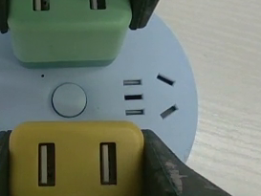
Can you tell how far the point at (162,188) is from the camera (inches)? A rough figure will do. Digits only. 3
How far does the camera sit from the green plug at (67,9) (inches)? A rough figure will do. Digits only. 5
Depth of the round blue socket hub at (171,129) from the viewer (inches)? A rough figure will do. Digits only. 7
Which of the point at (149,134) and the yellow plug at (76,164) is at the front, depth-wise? yellow plug at (76,164)
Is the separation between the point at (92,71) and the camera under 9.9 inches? yes
